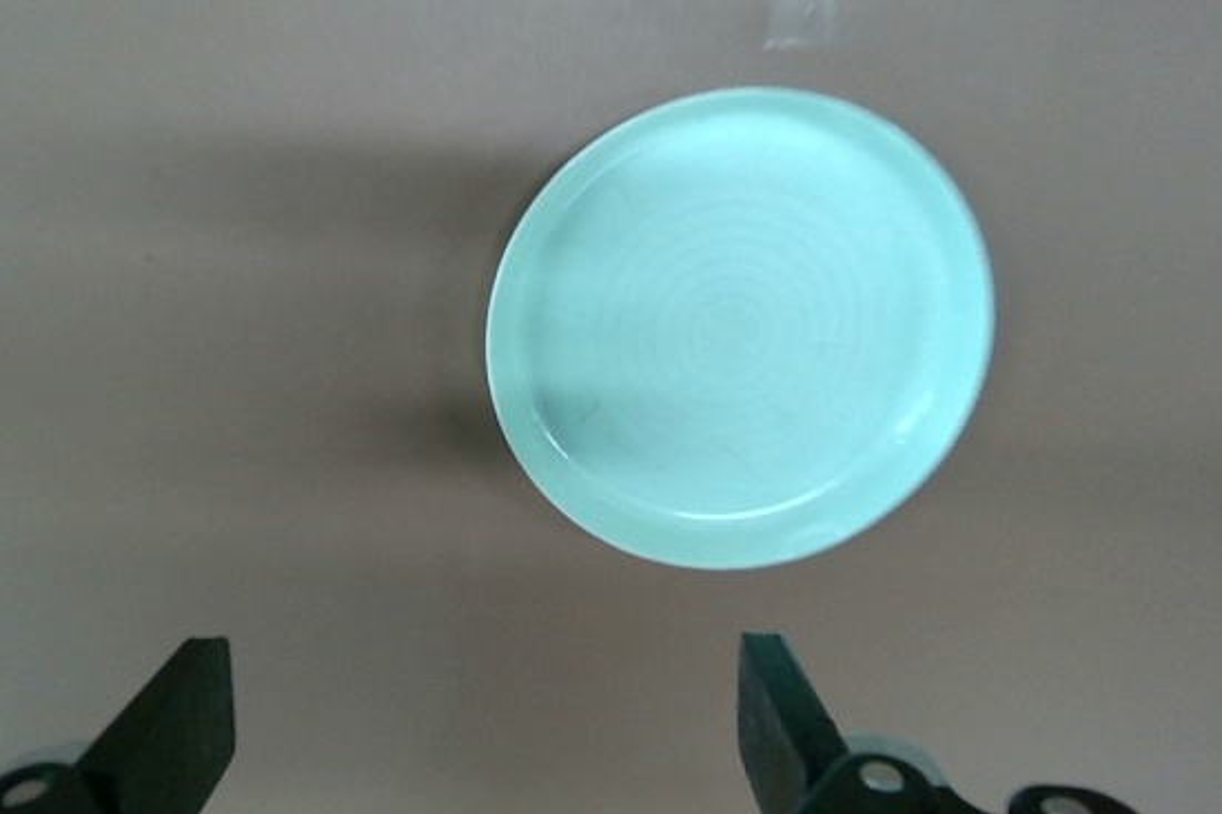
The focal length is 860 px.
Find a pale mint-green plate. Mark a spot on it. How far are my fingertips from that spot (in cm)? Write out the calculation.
Where the fingertips would meet: pixel (485, 654), depth: about 16.4 cm
Pale mint-green plate: pixel (741, 302), depth: about 32.5 cm
Forward = object depth - fingertip depth = 32.5 - 16.4 = 16.1 cm
Right of the fingertips: about 8.7 cm
Down from the fingertips: about -7.2 cm
Total distance = sqrt(forward^2 + right^2 + down^2) = sqrt(16.1^2 + 8.7^2 + (-7.2)^2) = 19.7 cm
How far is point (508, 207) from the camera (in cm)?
31.4
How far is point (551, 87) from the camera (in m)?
0.301
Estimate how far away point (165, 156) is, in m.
0.306
